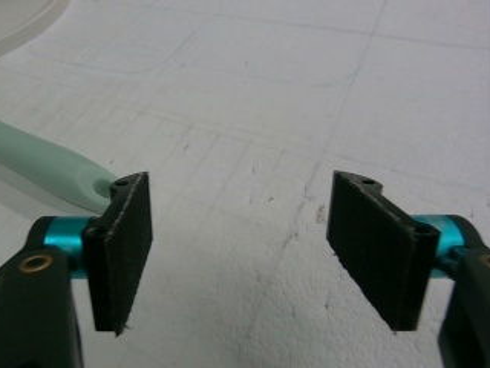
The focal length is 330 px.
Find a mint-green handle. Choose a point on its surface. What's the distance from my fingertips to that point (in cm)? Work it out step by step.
Where the fingertips would meet: at (232, 202), depth ≈ 11.2 cm
Mint-green handle: at (43, 161), depth ≈ 17.3 cm
Ahead = object depth - fingertip depth = 17.3 - 11.2 = 6.1 cm
Right of the fingertips ≈ -9.4 cm
Down from the fingertips ≈ -1.8 cm
Straight-line distance = sqrt(ahead^2 + right^2 + down^2) = sqrt(6.1^2 + (-9.4)^2 + (-1.8)^2) = 11.3 cm
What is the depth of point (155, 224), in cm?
16.6
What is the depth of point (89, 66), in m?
0.27
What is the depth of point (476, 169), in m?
0.16
